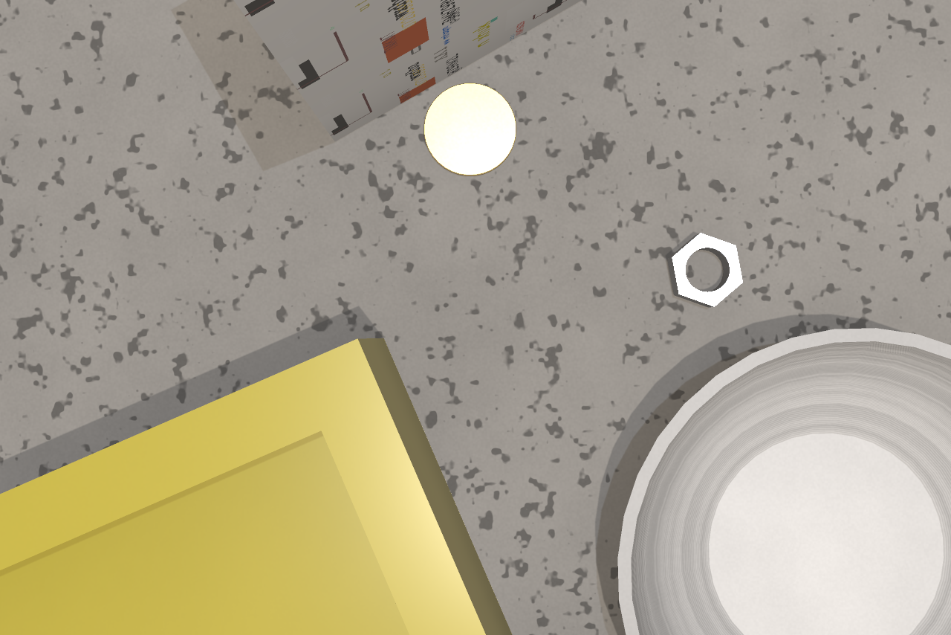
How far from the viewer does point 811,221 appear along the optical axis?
335mm

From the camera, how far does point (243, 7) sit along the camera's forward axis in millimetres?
200

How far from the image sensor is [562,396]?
0.334 metres

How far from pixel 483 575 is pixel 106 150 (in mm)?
142

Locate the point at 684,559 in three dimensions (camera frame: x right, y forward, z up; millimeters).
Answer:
(51, 325, -59)

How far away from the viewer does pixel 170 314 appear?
33.5 cm

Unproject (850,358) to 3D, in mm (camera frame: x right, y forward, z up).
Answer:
(88, 311, -9)

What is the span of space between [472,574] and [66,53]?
6.56 inches

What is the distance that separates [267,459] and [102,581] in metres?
0.051

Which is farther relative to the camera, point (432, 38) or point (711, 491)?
point (711, 491)

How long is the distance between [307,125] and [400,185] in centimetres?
2.8

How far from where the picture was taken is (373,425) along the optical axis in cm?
25.9

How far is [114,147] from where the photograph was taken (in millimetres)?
335

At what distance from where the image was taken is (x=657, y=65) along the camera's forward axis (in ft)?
1.101

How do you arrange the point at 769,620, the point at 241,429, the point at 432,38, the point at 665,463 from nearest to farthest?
the point at 241,429 < the point at 432,38 < the point at 665,463 < the point at 769,620

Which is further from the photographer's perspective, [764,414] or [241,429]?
[764,414]

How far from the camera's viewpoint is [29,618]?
330 millimetres
